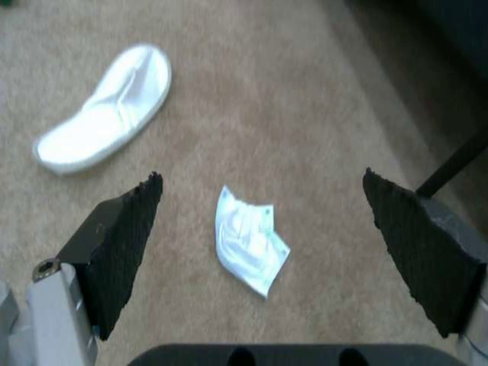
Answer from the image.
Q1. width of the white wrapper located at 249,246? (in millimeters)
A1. 110 mm.

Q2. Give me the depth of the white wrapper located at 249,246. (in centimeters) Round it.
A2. 35 cm.

